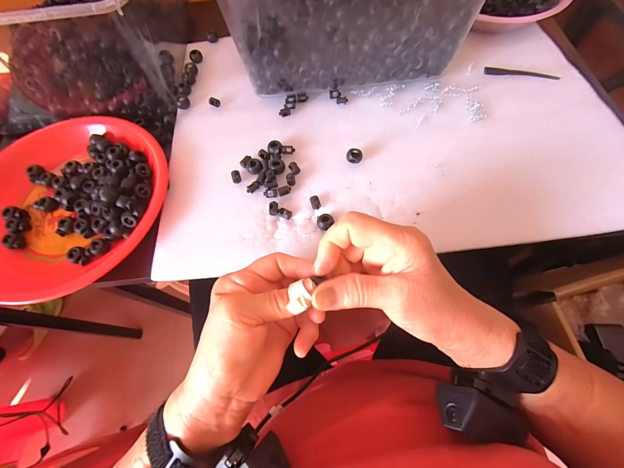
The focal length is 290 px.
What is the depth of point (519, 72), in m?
0.362
